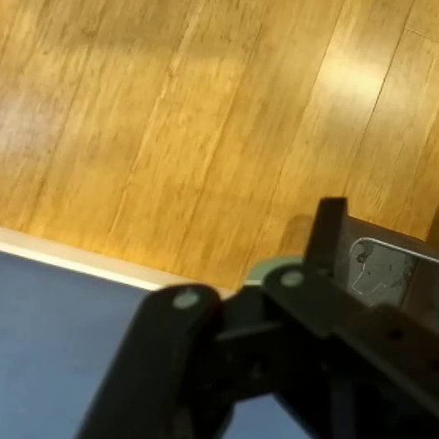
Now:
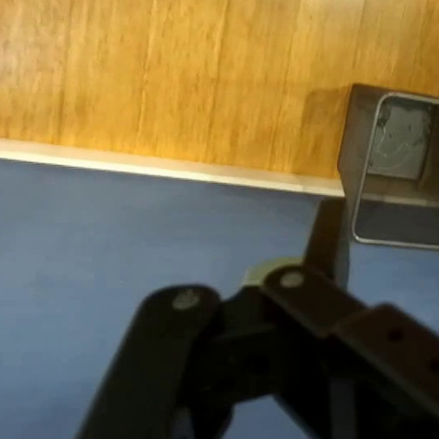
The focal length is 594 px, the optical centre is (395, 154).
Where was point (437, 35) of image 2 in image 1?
[432, 177]
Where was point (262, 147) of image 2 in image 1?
[234, 265]
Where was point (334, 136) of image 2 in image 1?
hidden
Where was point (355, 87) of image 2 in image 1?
hidden
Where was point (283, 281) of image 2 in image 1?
on the gripper
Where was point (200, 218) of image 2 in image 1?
hidden
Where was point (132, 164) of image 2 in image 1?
[94, 264]
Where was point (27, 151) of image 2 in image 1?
out of view
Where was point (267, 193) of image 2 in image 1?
hidden
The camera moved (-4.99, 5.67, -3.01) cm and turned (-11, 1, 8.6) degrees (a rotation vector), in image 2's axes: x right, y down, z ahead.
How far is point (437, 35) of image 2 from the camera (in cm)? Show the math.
In image 1: (432, 177)
Lens distortion: small
Without the rotation = (432, 177) rotated by (11, -1, -8.6) degrees = (416, 58)
Parallax in y = 58 − 35 = 23 px
Pixels from centre = 58 − 154 = -96 px
Depth = (focal length × move down − pixels from centre × move ahead) ÷ parallax = (594 × 5.67 − (-96) × (-3.01)) ÷ 23 = (3367.98 − 288.96) ÷ 23 = 3079.02 ÷ 23 = 133.9 cm
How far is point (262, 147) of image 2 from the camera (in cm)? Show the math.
In image 1: (234, 265)
Lens distortion: small
Without the rotation = (234, 265) rotated by (11, -1, -8.6) degrees = (236, 173)
Parallax in x = 236 − 262 = -26 px
Pixels from centre = 236 − 395 = -159 px
Depth = (focal length × move right − pixels from centre × move ahead) ÷ parallax = (594 × (-4.99) − (-159) × (-3.01)) ÷ (-26) = (-2964.06 − 478.59) ÷ (-26) = -3442.65 ÷ (-26) = 132.4 cm
